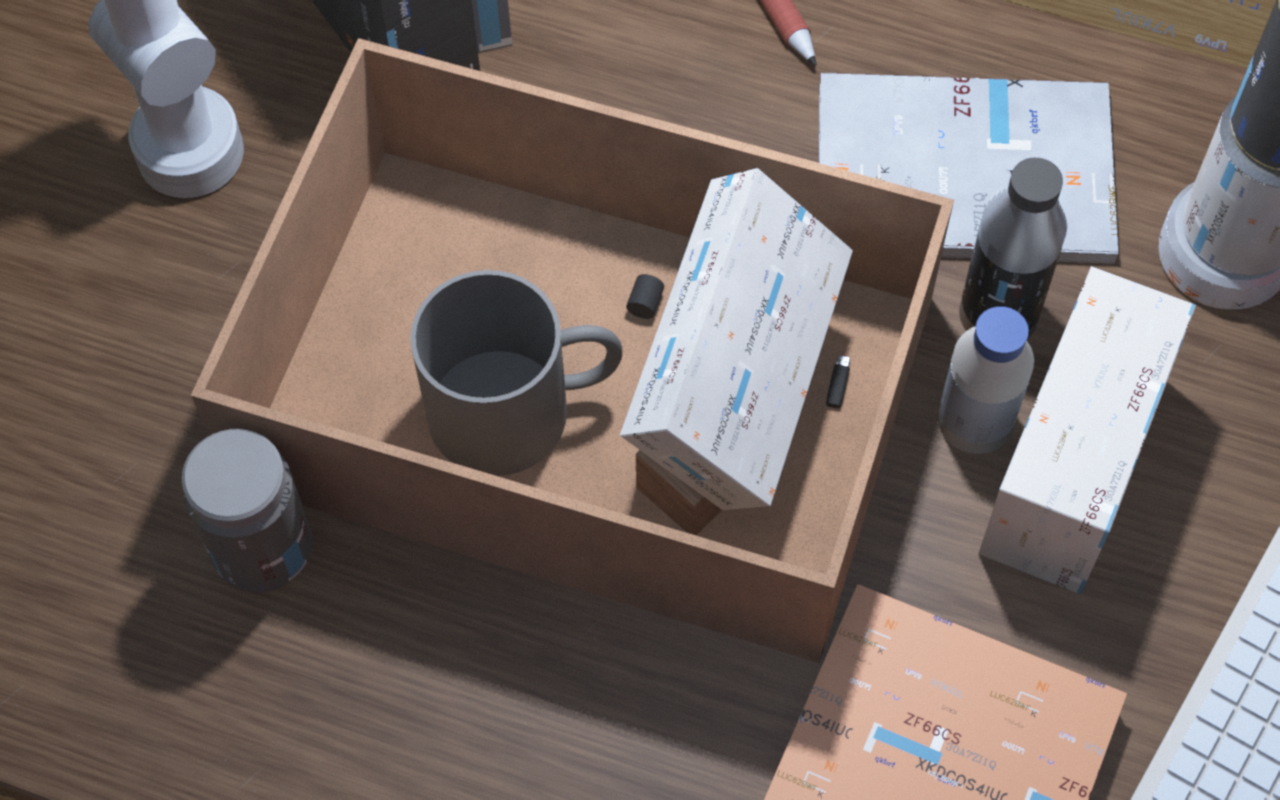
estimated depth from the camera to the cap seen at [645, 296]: 1.4 m
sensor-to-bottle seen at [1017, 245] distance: 1.3 m
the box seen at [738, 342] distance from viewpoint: 1.3 m
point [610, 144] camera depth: 1.4 m
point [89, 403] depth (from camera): 1.4 m
